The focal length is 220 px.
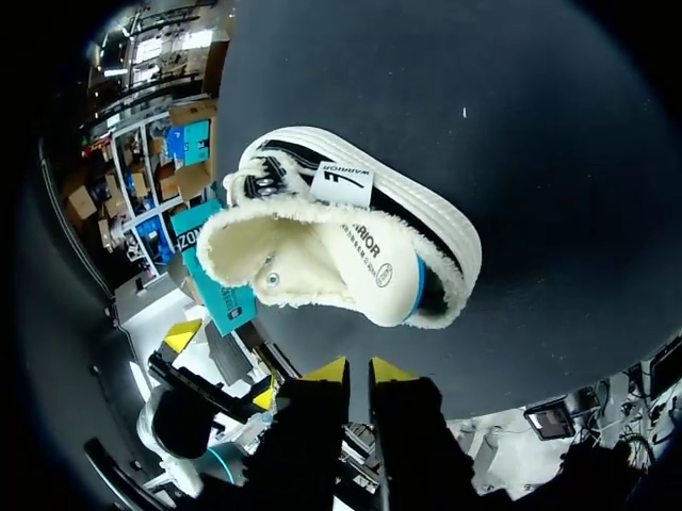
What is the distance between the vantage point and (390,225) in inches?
4.39

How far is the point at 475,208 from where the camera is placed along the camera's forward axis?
12.3 cm

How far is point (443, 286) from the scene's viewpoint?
114mm

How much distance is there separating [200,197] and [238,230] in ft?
10.140

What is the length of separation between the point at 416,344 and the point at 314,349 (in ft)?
0.925

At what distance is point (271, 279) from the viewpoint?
166 mm

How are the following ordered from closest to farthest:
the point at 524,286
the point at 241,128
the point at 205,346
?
the point at 524,286 < the point at 241,128 < the point at 205,346

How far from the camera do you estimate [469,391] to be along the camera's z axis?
192 millimetres

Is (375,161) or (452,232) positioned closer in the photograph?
(452,232)

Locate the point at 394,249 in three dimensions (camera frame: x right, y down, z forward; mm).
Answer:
(20, -11, 113)

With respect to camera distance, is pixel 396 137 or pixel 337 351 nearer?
pixel 396 137

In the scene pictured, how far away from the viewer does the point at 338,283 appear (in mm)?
166

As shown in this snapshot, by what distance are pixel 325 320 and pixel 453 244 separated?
0.852 ft

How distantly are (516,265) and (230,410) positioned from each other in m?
0.291

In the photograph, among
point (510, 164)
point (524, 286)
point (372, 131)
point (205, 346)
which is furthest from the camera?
point (205, 346)

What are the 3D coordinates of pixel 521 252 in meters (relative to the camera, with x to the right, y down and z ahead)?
(0.104, -0.012, 0.112)

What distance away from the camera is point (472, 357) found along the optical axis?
0.173 meters

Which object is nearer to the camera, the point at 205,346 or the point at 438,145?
the point at 438,145

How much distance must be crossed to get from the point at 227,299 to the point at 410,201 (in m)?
0.539

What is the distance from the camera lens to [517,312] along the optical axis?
0.128 m

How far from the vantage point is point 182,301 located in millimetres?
2762

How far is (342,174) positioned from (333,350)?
0.318 metres

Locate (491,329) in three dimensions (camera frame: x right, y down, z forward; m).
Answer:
(0.107, 0.045, 0.149)
